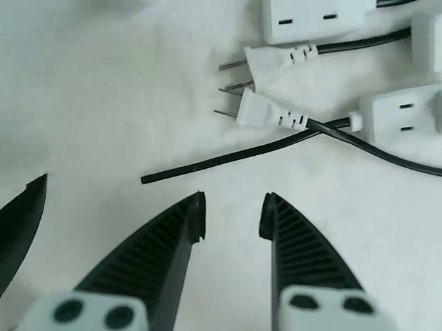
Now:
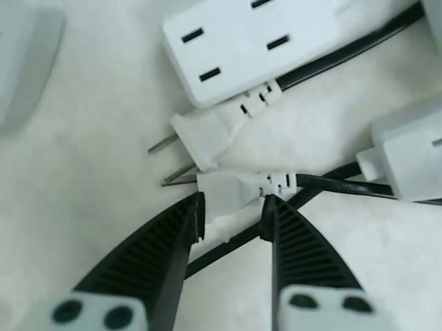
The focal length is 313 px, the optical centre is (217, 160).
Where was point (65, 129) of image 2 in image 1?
[161, 19]
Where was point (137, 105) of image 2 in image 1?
[220, 22]
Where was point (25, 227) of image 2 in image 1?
[90, 84]
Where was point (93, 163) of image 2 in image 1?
[169, 51]
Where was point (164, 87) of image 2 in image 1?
[243, 16]
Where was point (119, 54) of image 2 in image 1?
out of view
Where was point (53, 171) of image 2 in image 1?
[136, 47]
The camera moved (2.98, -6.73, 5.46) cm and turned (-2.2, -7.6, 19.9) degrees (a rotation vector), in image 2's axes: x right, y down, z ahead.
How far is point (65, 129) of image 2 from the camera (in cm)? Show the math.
In image 1: (161, 19)
Lens distortion: small
Corrected for the turn = (161, 19) rotated by (2.2, 7.6, -19.9) degrees = (156, 29)
Disparity in y = 29 - 129 = -100 px
Pixels from centre = 29 - 160 = -131 px
Depth = (focal length × move down - pixels from centre × move ahead) / disparity = (313 × (-6.73) - (-131) × 5.46) / (-100) = (-2106.49 - (-715.26)) / (-100) = -1391.23 / (-100) = 13.9 cm
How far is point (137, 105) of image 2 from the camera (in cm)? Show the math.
In image 1: (220, 22)
Lens distortion: small
Corrected for the turn = (220, 22) rotated by (2.2, 7.6, -19.9) degrees = (211, 8)
Disparity in y = 8 - 105 = -97 px
Pixels from centre = 8 - 160 = -152 px
Depth = (focal length × move down - pixels from centre × move ahead) / disparity = (313 × (-6.73) - (-152) × 5.46) / (-97) = (-2106.49 - (-829.92)) / (-97) = -1276.57 / (-97) = 13.2 cm
